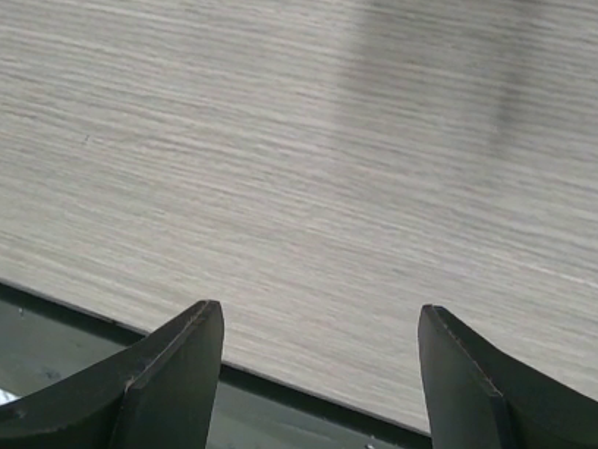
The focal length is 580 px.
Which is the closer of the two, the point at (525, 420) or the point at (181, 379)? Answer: the point at (525, 420)
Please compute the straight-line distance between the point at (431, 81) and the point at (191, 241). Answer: 13.7 cm
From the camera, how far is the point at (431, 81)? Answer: 18.3 cm
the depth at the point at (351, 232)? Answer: 22.9 cm
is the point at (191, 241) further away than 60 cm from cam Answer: nope
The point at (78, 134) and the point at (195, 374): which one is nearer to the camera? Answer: the point at (195, 374)
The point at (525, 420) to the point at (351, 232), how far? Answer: 16.0 cm
